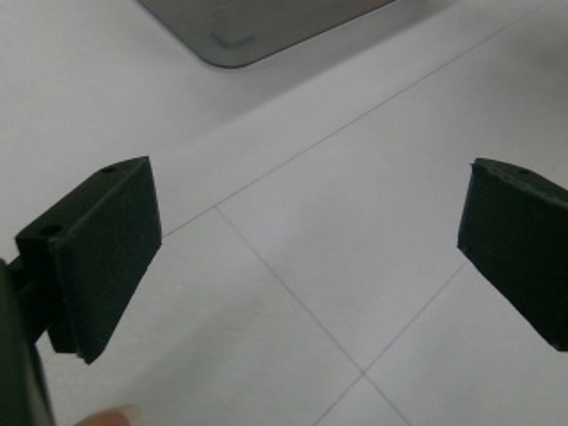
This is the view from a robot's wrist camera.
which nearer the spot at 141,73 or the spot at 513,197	The spot at 513,197.
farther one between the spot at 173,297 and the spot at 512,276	The spot at 173,297.
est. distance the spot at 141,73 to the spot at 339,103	11 cm.
